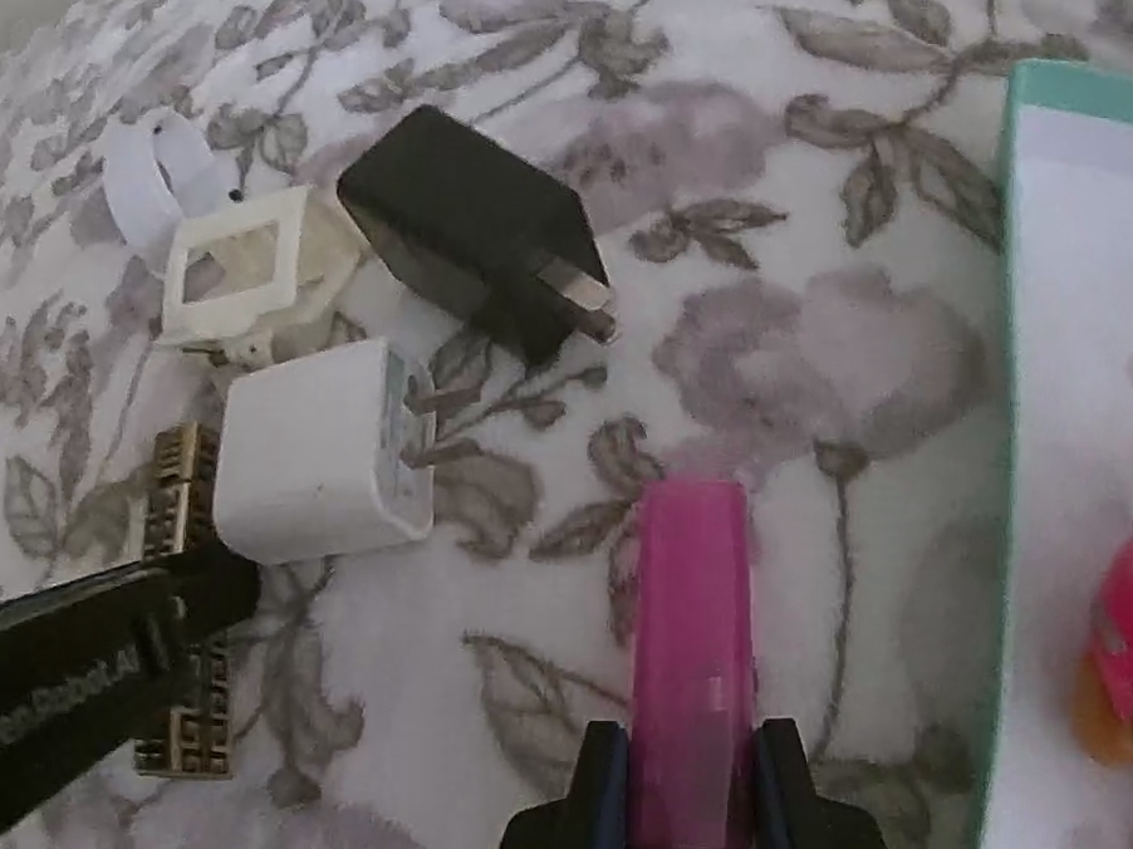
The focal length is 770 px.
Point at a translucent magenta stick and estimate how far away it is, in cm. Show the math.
Position in the image: (691, 647)
Edges: (631, 708), (755, 709)
Size in pixels = √((755 - 631)² + (709 - 708)²) = 124 px
Physical size ≈ 2.0 cm
Depth = focal length × physical size / size in pixels = 770 × 2.0 / 124 = 12.4 cm
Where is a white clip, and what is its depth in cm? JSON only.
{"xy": [147, 177], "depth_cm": 17.1}
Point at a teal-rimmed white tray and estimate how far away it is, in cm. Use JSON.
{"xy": [1013, 283], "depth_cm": 11.8}
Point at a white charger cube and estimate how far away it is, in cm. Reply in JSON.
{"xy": [317, 466], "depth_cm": 13.8}
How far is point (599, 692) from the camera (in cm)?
14.2
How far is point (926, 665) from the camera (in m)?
0.133
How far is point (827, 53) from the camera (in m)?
0.180
